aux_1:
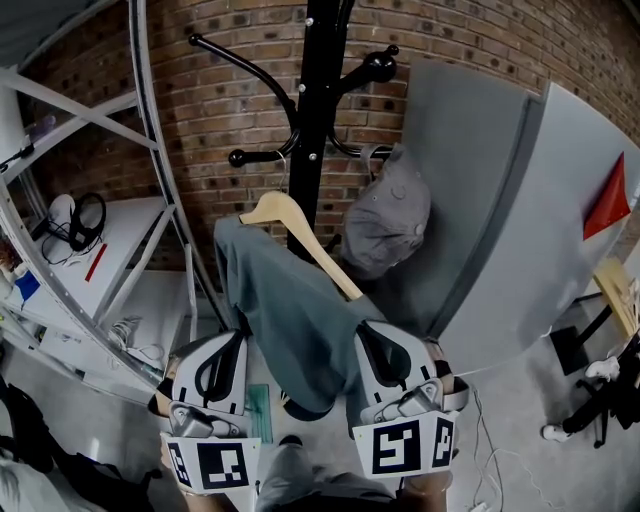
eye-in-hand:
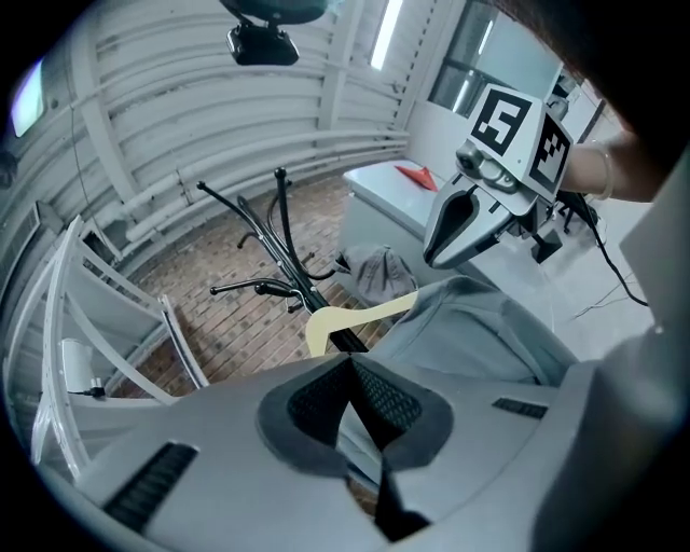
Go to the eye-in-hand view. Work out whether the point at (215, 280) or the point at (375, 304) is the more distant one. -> The point at (215, 280)
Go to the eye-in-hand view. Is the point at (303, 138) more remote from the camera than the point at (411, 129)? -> Nope
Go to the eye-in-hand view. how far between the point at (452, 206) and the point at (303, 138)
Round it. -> 60 in
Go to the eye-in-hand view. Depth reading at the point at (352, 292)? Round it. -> 35 in
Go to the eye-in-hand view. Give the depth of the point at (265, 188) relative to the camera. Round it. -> 49 in
